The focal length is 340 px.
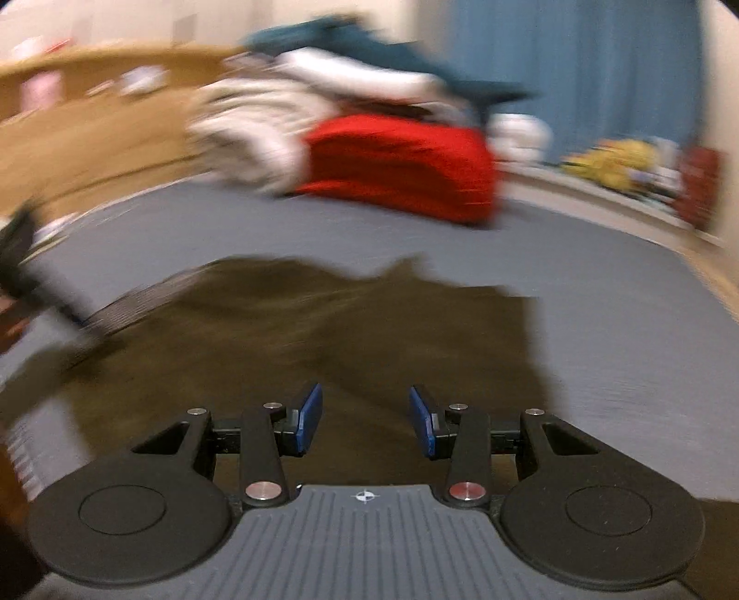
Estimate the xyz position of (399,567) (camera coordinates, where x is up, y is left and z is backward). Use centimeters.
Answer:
(-3.7, -0.5, -4.0)

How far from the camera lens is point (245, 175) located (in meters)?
1.029

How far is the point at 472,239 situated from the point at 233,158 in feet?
2.707

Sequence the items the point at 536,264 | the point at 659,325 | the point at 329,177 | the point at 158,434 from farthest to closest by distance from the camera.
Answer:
the point at 329,177 > the point at 536,264 > the point at 659,325 > the point at 158,434

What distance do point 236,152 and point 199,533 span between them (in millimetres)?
1190

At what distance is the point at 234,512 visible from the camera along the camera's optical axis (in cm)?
5.3

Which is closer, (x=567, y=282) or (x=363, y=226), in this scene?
(x=567, y=282)

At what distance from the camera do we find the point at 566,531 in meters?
0.042

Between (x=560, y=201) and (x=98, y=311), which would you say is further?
(x=560, y=201)

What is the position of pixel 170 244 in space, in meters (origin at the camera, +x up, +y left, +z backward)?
(0.128, 0.384, -0.597)

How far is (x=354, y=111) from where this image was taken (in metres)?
0.926

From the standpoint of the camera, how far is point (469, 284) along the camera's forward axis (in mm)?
517

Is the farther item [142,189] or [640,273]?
[142,189]

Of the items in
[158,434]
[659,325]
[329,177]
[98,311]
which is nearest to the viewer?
[158,434]

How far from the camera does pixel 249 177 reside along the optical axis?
102.3 centimetres

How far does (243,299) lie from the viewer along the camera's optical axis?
0.374 metres

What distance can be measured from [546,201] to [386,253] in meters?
0.928

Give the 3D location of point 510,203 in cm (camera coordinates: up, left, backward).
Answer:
(35.9, -48.5, -106.5)

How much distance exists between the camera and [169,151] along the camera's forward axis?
1081mm

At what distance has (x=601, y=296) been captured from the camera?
20.32 inches

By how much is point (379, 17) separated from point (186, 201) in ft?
3.656

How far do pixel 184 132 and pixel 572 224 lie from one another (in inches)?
56.77

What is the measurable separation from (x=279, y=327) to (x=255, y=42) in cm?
129.6
